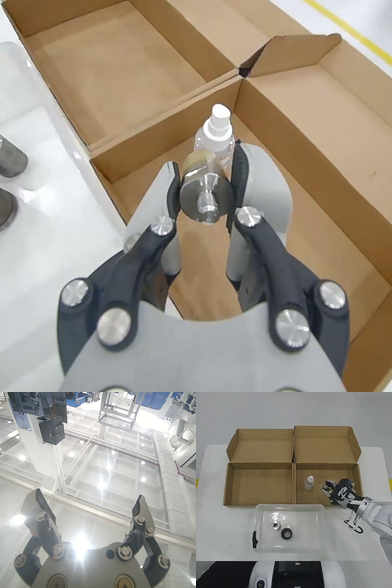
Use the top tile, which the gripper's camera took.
Measured from the camera, the spot at column 383, row 102 sits behind the cardboard box @ column 351, row 149 by 0.07 metres.
Measured from the camera, the spot at column 225, row 23 sits behind the spot at column 28, row 282 by 0.09 metres.
Seen from the camera, the spot at column 204, row 275 lies at a depth of 0.28 metres.
The spot at column 324, row 223 appears at a camera distance of 0.30 metres.
